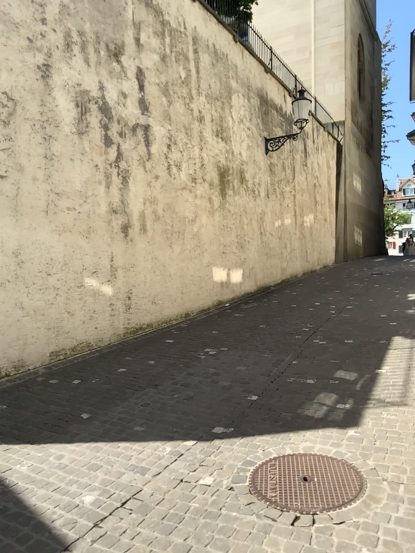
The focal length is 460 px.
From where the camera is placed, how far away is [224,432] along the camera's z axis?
12.4 ft

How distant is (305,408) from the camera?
13.5 feet

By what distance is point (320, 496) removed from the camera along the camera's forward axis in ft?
8.98

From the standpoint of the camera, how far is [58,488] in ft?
9.55

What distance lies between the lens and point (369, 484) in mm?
2852

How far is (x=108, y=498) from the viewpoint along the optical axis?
2.81m

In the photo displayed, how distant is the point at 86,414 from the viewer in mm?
4094

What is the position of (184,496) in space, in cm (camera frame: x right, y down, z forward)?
(-15, 136, 281)

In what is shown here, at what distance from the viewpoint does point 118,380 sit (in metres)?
4.91

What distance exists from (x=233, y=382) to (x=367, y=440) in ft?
5.42

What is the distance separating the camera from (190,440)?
3654 millimetres

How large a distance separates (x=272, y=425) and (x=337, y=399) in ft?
2.50

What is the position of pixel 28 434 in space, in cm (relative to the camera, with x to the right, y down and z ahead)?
(-144, 127, 367)

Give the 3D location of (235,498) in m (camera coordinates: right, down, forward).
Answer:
(0.16, 1.35, 2.76)
